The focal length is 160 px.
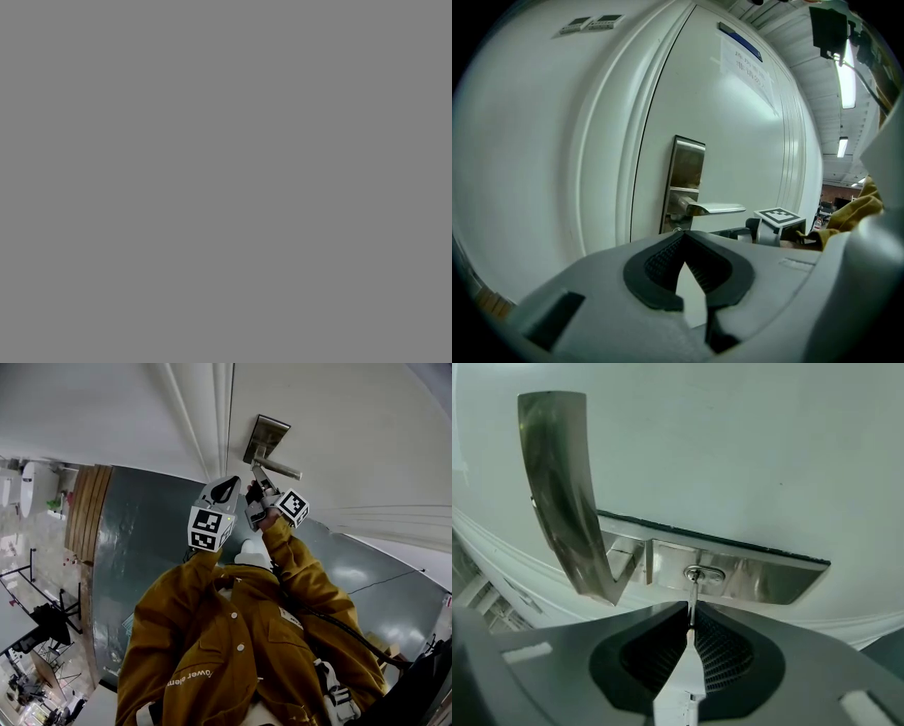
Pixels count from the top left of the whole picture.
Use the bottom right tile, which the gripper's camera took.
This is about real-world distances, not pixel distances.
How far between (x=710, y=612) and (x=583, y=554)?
8.9 centimetres

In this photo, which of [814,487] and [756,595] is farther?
[756,595]

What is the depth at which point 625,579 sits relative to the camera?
5.62 inches

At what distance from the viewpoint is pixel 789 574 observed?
0.130 meters

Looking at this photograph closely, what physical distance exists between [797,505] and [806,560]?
0.204ft

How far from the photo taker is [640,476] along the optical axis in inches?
4.50

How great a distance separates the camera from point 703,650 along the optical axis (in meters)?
0.101

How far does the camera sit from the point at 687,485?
0.111 metres

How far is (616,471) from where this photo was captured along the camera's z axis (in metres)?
0.116

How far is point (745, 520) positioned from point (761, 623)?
2.97 inches

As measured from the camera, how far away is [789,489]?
0.094 meters

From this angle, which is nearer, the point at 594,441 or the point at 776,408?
the point at 776,408

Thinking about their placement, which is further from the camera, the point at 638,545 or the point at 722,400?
the point at 638,545

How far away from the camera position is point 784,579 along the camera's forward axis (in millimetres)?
135

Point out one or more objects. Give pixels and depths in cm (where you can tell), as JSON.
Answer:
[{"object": "lever handle", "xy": [565, 512], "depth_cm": 7.4}, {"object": "keyhole", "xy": [702, 574], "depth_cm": 15.0}, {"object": "small metal key", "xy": [692, 597]}, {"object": "steel lock plate", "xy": [741, 578], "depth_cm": 14.3}]

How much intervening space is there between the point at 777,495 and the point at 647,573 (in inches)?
5.40

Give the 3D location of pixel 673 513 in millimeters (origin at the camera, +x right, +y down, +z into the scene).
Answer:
(-4, -25, 126)

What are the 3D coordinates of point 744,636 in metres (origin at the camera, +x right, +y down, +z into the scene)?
(0.029, 0.043, 0.063)
